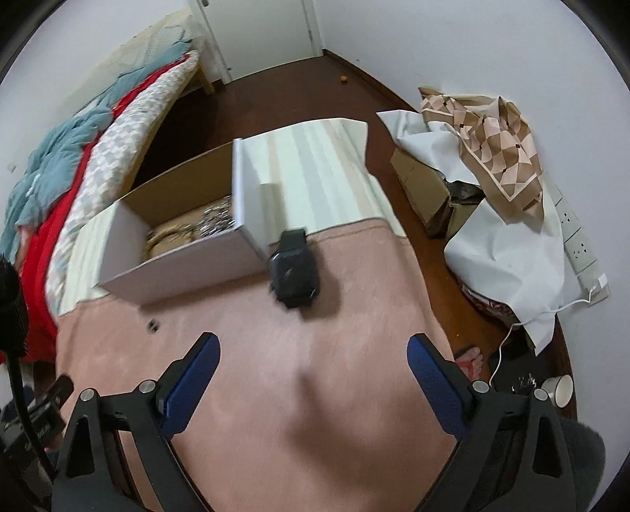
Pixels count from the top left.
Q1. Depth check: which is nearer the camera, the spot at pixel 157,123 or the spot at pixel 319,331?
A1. the spot at pixel 319,331

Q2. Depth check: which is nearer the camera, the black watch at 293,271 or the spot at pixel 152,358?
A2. the black watch at 293,271

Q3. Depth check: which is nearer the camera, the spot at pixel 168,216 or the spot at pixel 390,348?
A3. the spot at pixel 390,348

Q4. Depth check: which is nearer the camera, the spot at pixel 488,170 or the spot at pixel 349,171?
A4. the spot at pixel 349,171

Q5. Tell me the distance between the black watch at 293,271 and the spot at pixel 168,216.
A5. 21.7 centimeters

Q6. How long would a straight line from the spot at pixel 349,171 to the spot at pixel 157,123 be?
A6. 92.9 centimeters

